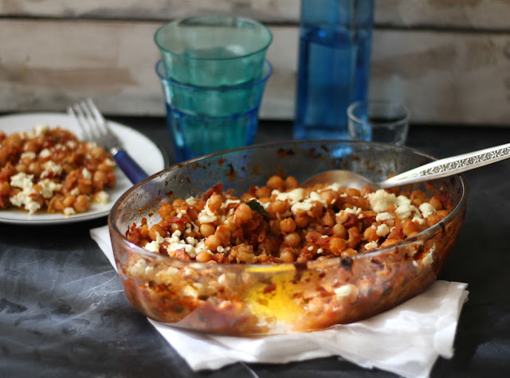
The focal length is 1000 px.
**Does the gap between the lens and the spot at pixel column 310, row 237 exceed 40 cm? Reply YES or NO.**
YES

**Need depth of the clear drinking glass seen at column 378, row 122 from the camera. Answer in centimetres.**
Roughly 94.6 cm.

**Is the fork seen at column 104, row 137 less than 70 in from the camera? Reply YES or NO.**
YES

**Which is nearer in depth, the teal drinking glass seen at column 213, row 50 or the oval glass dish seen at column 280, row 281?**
The oval glass dish is nearer the lens.

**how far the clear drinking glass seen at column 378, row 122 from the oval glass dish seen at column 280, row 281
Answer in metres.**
Somewhere around 0.348 m.

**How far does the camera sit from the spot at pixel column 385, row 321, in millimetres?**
Maybe 667 mm.

